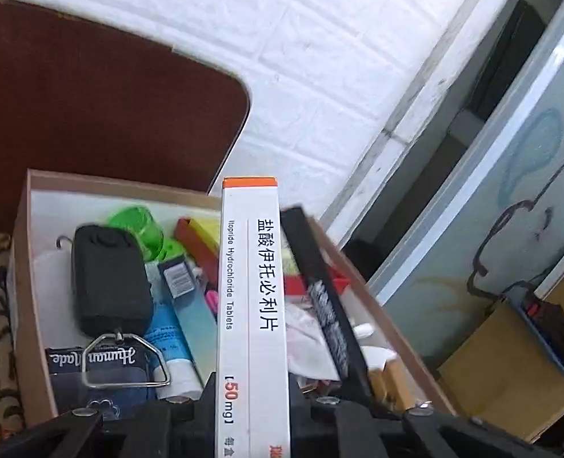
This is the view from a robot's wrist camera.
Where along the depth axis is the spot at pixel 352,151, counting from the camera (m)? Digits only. 0.526
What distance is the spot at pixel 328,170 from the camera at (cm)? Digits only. 52.8
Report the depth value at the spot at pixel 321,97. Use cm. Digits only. 45.5
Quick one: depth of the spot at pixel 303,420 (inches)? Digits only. 3.9
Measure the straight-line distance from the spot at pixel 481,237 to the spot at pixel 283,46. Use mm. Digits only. 563
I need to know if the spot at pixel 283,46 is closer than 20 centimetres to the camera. No
